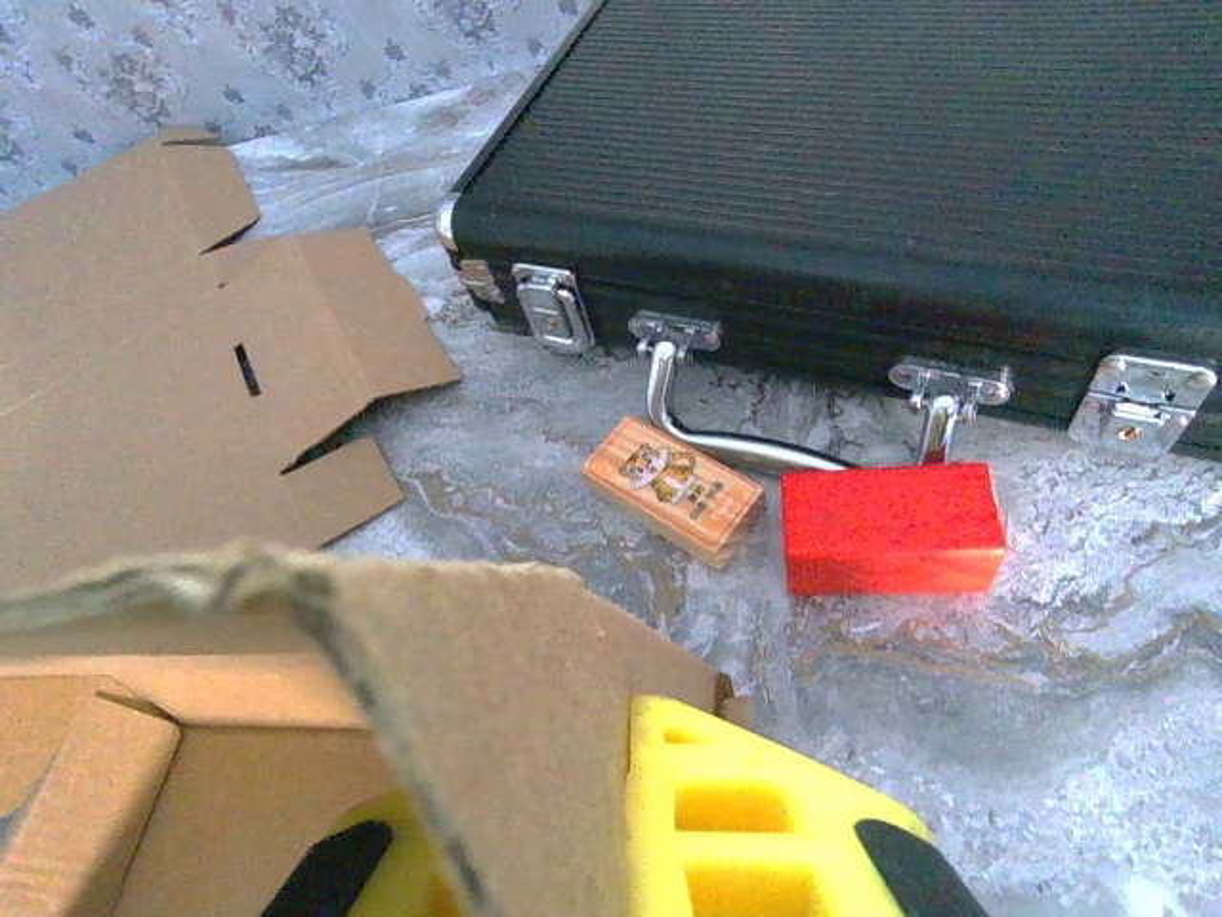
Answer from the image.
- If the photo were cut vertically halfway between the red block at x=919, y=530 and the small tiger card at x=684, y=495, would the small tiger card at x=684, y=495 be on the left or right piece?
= left
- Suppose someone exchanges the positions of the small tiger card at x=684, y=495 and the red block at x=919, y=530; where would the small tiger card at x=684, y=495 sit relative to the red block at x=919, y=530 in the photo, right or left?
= right
